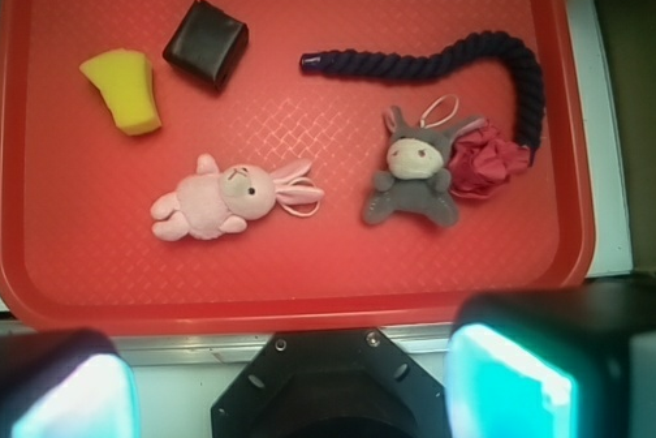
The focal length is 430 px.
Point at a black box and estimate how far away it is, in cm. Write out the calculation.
Position in the image: (205, 43)
Edge pixels: (178, 26), (237, 62)
Size in pixels = √((237 - 178)² + (62 - 26)²) = 69 px
Physical size ≈ 4.5 cm
Distance = focal length · physical size / size in pixels = 430 · 4.5 / 69 = 28.0 cm
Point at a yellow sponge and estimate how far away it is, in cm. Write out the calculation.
Position in the image: (124, 91)
Edge pixels: (106, 52), (156, 130)
Size in pixels = √((156 - 106)² + (130 - 52)²) = 93 px
Physical size ≈ 6.0 cm
Distance = focal length · physical size / size in pixels = 430 · 6.0 / 93 = 27.7 cm
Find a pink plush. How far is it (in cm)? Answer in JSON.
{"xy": [220, 200], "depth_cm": 26.3}
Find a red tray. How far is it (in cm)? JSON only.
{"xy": [293, 301], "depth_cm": 28.6}
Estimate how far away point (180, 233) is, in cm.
26.6
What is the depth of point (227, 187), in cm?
26.2
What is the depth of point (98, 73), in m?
0.27
